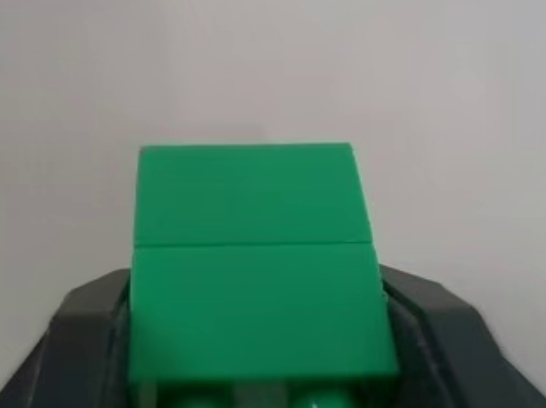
How far is pixel (287, 376) away from pixel (158, 271) in millimetres? Answer: 20 mm
How long would a straight line from the spot seen at (256, 309) to pixel (297, 393) be in millimetres? Answer: 11 mm
What's the depth of pixel (287, 376) in this frame in millimetres? Answer: 74 mm
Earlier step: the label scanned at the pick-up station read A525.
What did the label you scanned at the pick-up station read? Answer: A525
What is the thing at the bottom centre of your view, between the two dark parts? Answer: It is a green, block-like object with a thin seam running across it.
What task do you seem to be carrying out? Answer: I seem to be picking up or moving a green block-like object over a plain pale surface.
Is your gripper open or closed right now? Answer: It looks closed on an object, with a dark finger against each side of it.
distance from camera to the spot seen at (256, 309) in millimetres? Answer: 79 mm
